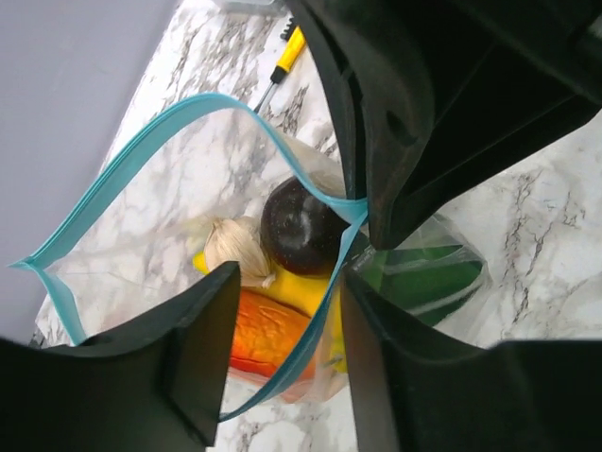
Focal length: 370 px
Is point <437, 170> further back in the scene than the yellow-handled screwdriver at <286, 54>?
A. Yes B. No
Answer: B
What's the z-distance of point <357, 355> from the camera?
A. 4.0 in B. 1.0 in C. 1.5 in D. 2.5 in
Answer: A
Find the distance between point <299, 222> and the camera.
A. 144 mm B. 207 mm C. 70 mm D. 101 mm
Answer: B
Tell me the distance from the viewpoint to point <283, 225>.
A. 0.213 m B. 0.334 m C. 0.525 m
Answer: A
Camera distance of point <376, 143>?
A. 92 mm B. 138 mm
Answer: A
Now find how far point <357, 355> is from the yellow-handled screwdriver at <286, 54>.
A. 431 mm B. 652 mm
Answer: A
